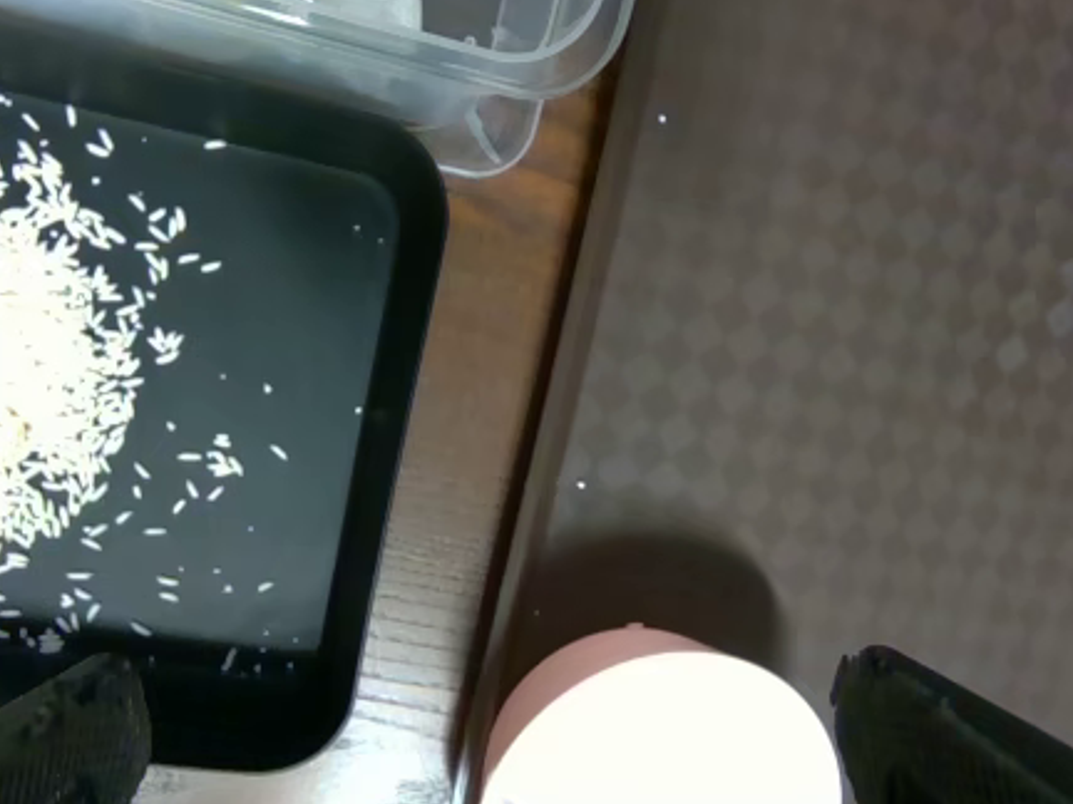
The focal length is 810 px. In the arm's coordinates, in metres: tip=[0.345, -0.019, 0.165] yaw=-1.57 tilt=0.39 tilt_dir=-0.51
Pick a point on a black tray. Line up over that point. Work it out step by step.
Black tray: at (316, 204)
Where the gripper would land: (378, 452)
Error right in the image ≈ -0.018 m
Error up in the image ≈ 0.078 m
Image right, in the arm's axes = (cos(yaw), sin(yaw)) = (cos(-1.57), sin(-1.57)) = (0.001, -1.000)
Image up, in the arm's axes = (-sin(yaw), cos(yaw)) = (1.000, 0.001)
Move = error right × image right + error up × image up = -0.018 × (0.001, -1.000) + 0.078 × (1.000, 0.001) = (0.078, 0.018) m
New position = tip + move = (0.345, -0.019) + (0.078, 0.018) = (0.423, -0.001) m
Distance to move = √(0.078² + 0.018²) = 0.080 m
Lined up before the move (within 0.02 m)? 0.080 ≥ 0.02, so no
